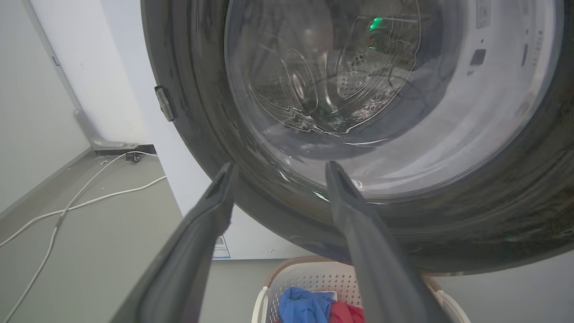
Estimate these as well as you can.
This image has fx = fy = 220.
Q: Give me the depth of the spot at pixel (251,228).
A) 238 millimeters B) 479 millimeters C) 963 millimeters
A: B
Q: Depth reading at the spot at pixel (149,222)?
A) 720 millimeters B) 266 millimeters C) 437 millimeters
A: A
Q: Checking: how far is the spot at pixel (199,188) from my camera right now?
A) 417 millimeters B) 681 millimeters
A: A
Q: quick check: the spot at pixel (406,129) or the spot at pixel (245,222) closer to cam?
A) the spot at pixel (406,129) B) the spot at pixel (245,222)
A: A
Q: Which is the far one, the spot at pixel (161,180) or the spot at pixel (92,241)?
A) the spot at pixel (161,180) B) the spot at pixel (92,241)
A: A
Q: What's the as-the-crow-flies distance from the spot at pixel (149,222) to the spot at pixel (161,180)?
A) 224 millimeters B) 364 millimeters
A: A
